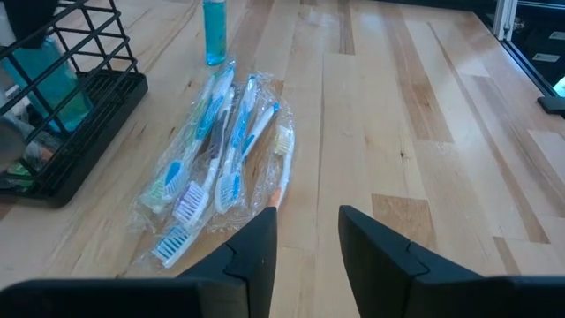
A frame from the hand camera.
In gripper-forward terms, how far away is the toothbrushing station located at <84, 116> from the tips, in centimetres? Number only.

13.2

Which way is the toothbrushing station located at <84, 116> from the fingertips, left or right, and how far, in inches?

6.8 left

